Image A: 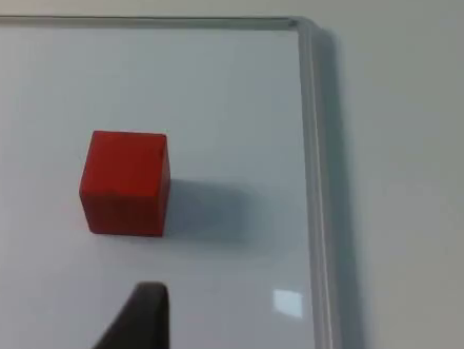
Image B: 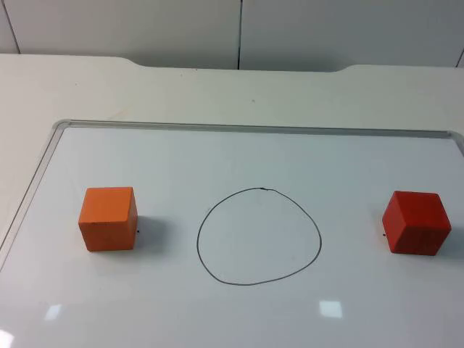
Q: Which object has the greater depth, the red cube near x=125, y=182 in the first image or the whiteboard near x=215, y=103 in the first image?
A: The whiteboard
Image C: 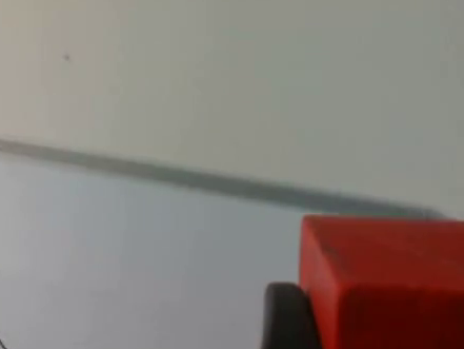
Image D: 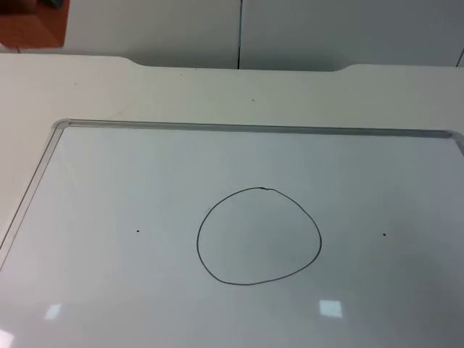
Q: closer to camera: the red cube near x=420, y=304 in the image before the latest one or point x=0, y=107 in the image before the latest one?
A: The red cube near x=420, y=304 in the image before the latest one
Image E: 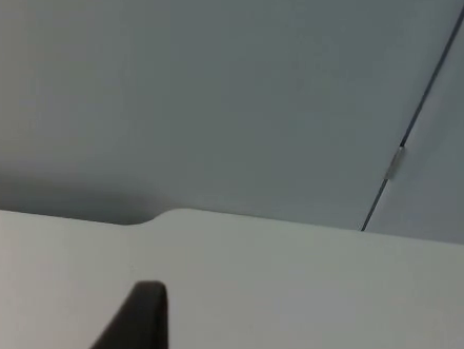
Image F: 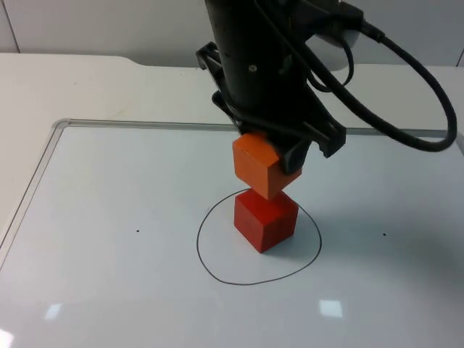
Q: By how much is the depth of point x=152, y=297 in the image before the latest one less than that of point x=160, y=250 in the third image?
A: 0.331 m
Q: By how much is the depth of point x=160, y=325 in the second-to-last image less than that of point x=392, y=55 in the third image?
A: 0.425 m
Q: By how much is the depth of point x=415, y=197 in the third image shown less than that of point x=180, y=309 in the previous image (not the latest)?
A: 0.121 m
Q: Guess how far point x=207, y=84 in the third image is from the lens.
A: 0.511 m
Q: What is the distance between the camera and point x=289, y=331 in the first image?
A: 0.393 m
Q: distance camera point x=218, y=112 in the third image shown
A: 0.499 m
